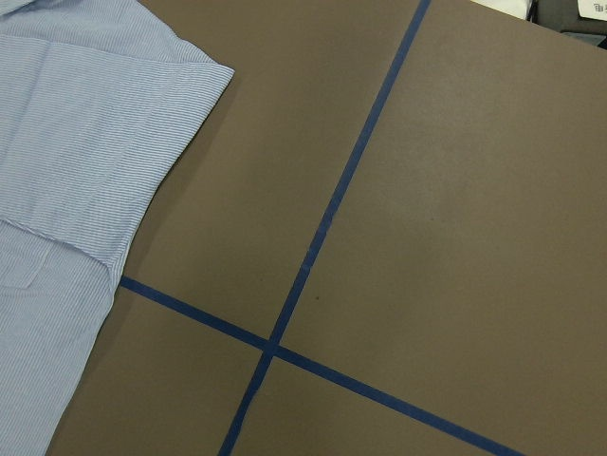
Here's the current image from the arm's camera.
- From where this photo was taken, how far away is pixel (202, 304), in cm? Leave out the unit.
= 39.6
- Tell me the distance from the viewpoint to pixel (204, 23). (Unit: cm) Leave out the unit.
= 45.4
- I want to know how far pixel (149, 292) is from the camera. (Unit: cm) Leave out the unit.
= 39.9
